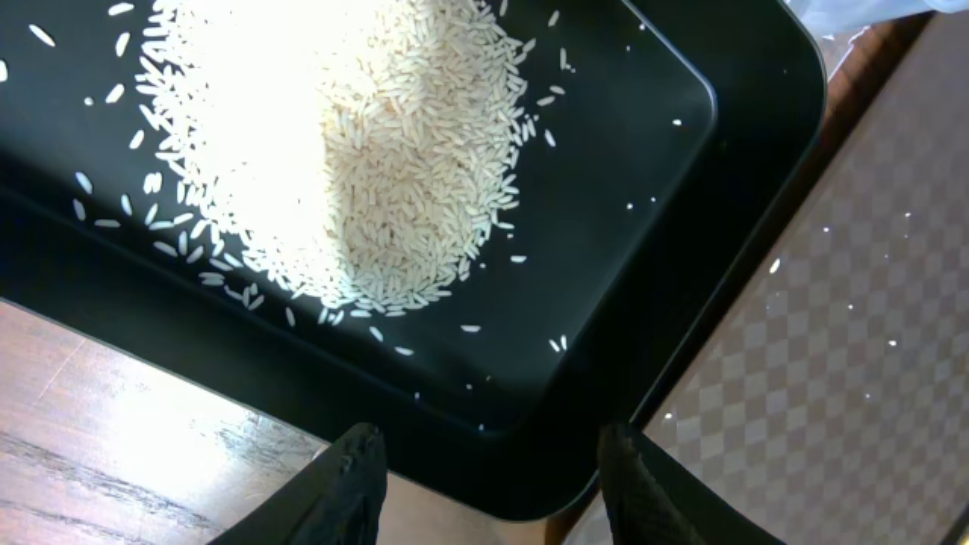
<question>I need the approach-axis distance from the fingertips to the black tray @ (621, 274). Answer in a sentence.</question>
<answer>Ignoring sideways offset, the black tray @ (621, 274) is ahead of the fingertips along the approach axis by 10.9 centimeters.</answer>
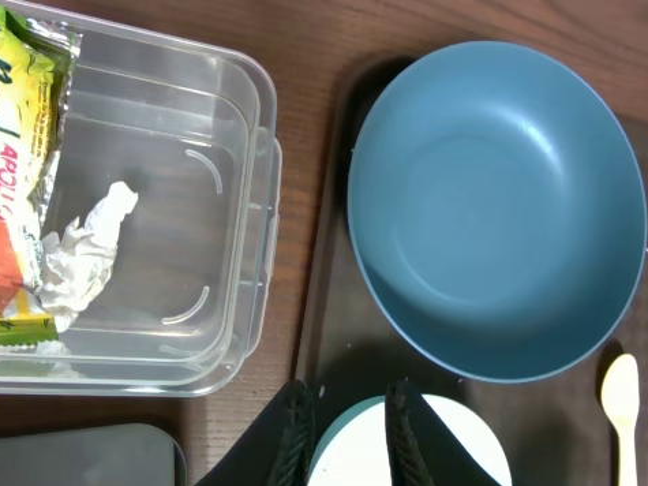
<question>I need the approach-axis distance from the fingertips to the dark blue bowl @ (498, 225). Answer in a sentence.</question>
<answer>Ignoring sideways offset, the dark blue bowl @ (498, 225) is ahead of the fingertips along the approach axis by 21.8 centimeters.</answer>
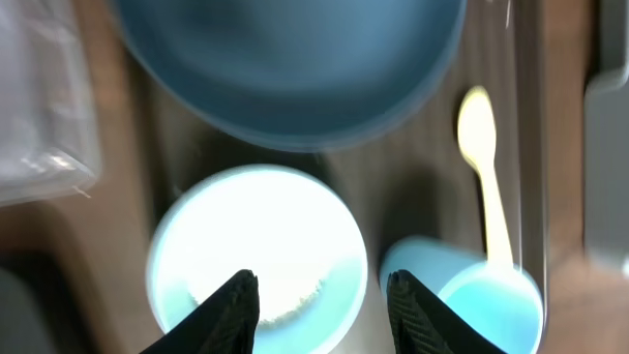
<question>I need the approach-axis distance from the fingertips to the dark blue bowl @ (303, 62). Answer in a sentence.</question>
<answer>Ignoring sideways offset, the dark blue bowl @ (303, 62) is ahead of the fingertips along the approach axis by 16.9 centimeters.</answer>
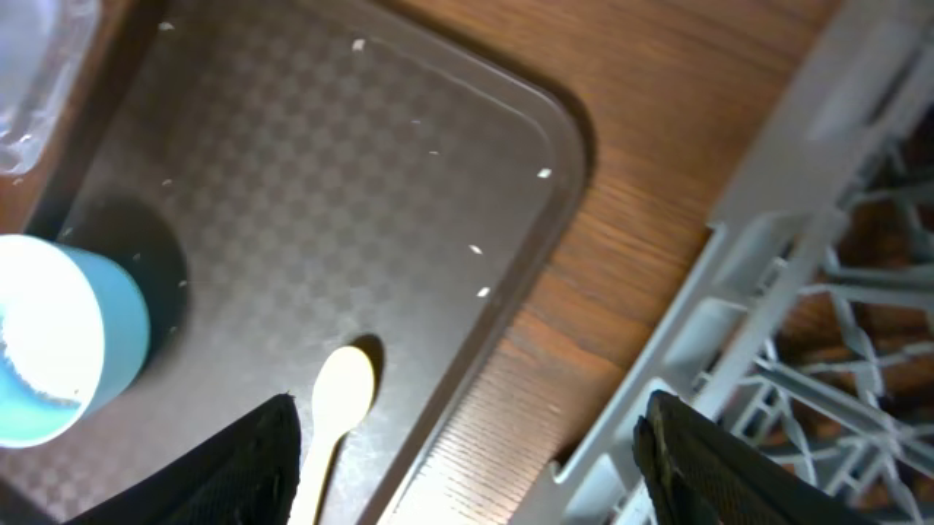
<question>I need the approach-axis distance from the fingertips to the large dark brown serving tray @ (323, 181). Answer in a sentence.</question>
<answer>Ignoring sideways offset, the large dark brown serving tray @ (323, 181) is ahead of the fingertips along the approach axis by 20.7 centimeters.</answer>
